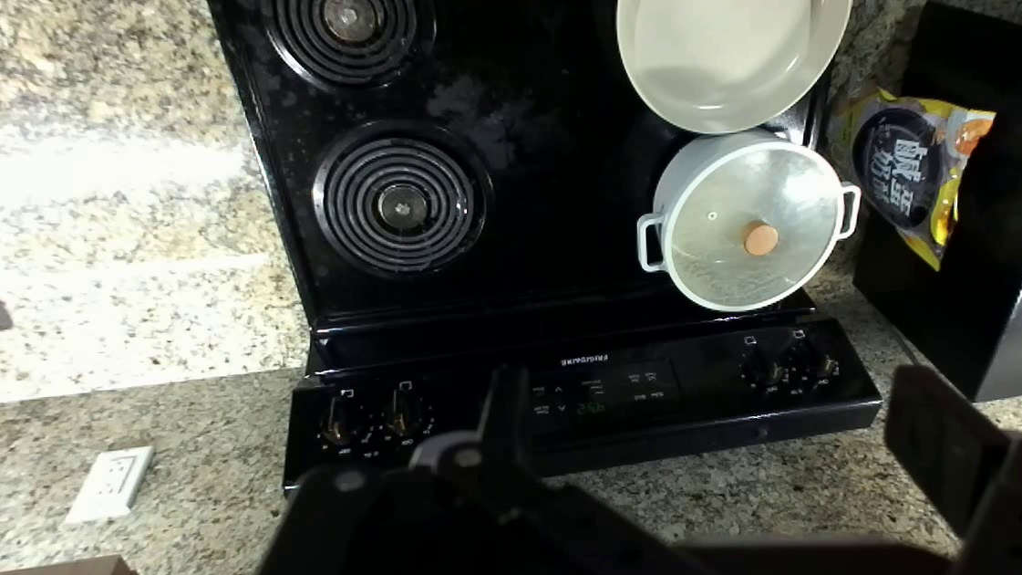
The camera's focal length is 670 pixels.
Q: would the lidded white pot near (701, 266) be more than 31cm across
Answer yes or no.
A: no
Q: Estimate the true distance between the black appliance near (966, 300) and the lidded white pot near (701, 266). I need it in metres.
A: about 0.368m
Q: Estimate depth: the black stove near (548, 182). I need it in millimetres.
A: about 878mm
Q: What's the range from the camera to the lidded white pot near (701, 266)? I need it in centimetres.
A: about 87.6cm
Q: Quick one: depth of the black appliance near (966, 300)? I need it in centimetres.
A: about 90.6cm
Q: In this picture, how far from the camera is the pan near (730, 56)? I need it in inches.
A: about 32.4in
